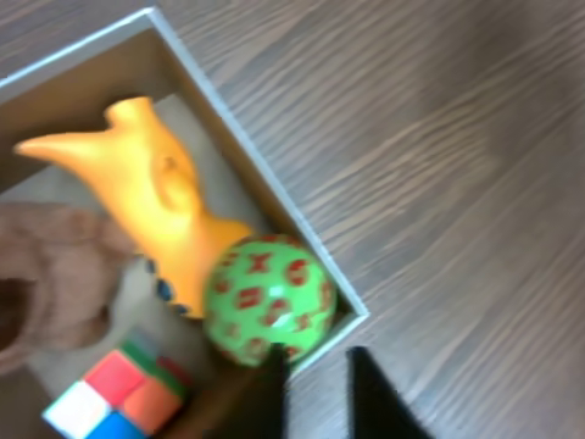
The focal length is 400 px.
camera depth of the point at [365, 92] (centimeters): 31.4
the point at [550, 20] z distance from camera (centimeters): 34.5
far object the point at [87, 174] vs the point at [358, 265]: point at [358, 265]
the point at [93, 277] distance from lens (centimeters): 22.4
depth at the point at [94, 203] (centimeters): 27.7
